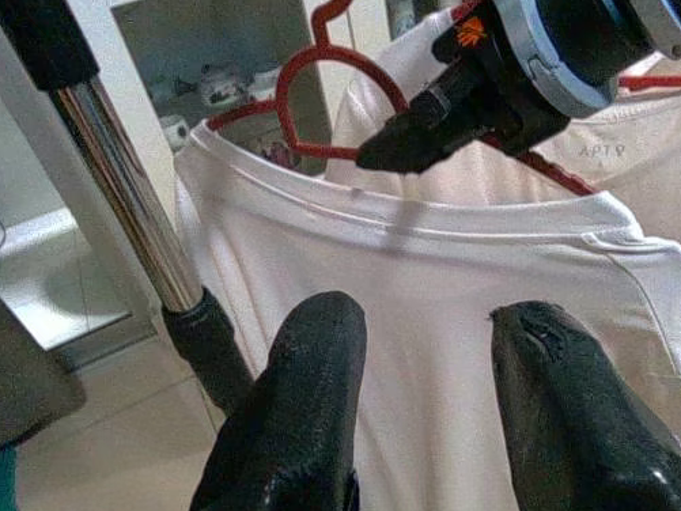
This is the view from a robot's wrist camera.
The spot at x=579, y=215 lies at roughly 24.8 cm from the camera.
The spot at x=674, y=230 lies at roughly 40.1 cm from the camera.
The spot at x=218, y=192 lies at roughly 39.2 cm from the camera.
